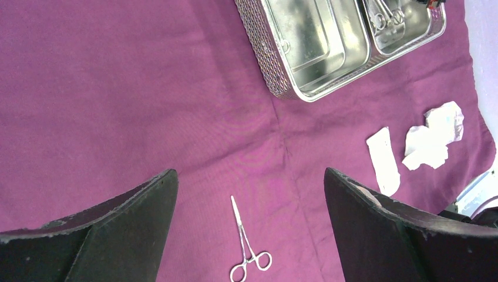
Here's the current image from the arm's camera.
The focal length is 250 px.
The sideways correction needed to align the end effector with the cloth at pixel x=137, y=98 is 12.6 cm to the left.
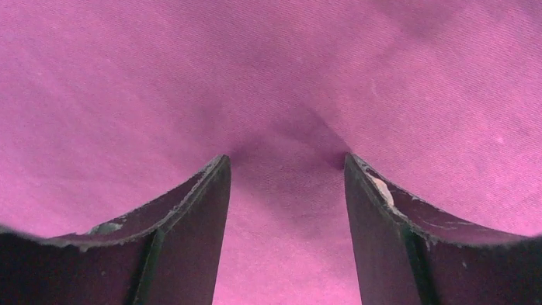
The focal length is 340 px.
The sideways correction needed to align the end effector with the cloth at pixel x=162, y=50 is 5.1 cm to the left.
